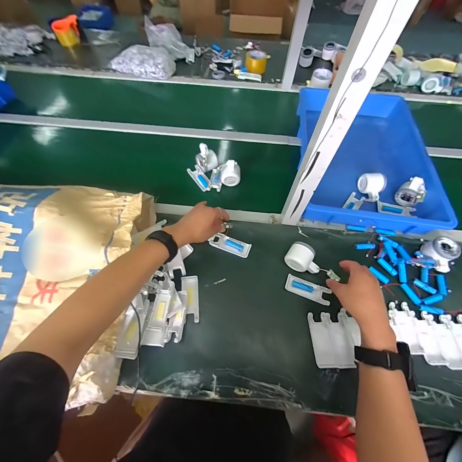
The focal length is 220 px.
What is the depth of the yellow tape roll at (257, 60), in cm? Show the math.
Edges: (256, 49), (256, 74)
Physical size ≈ 11.6 cm
Size in pixels = 74 - 49 = 25 px
Depth = focal length * physical size / size in pixels = 220 * 11.6 / 25 = 102.1 cm
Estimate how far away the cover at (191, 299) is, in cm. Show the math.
Edges: (193, 275), (195, 322)
Physical size ≈ 10.8 cm
Size in pixels = sqrt((195 - 193)^2 + (322 - 275)^2) = 47 px
Depth = focal length * physical size / size in pixels = 220 * 10.8 / 47 = 50.6 cm
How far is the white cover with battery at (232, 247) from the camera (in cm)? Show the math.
Edges: (209, 238), (248, 253)
Physical size ≈ 10.8 cm
Size in pixels = sqrt((248 - 209)^2 + (253 - 238)^2) = 42 px
Depth = focal length * physical size / size in pixels = 220 * 10.8 / 42 = 56.6 cm
